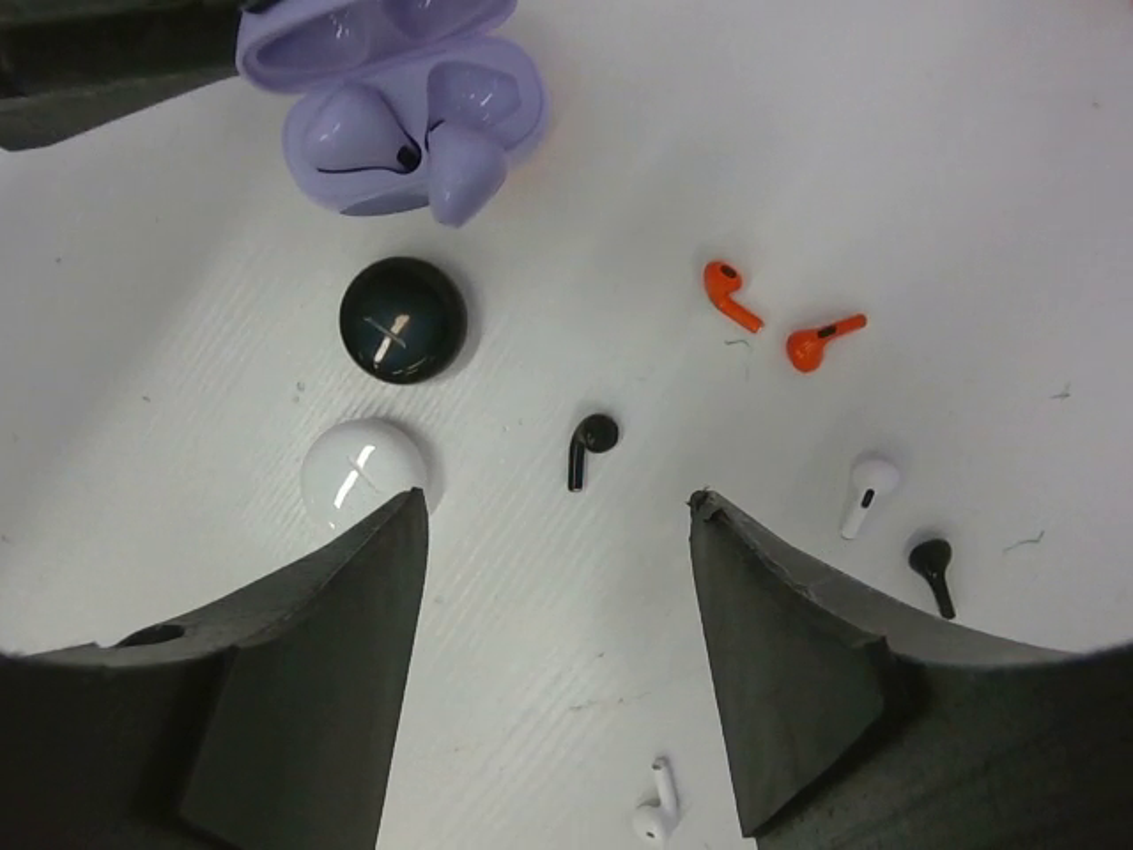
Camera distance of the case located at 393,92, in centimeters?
11.9 cm
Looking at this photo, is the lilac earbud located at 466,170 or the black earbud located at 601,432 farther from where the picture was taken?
The black earbud
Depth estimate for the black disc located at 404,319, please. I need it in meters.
0.258 m
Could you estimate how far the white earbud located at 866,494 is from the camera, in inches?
10.1 in
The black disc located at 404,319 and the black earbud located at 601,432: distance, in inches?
3.4 in
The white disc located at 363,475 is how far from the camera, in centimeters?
26.4 cm
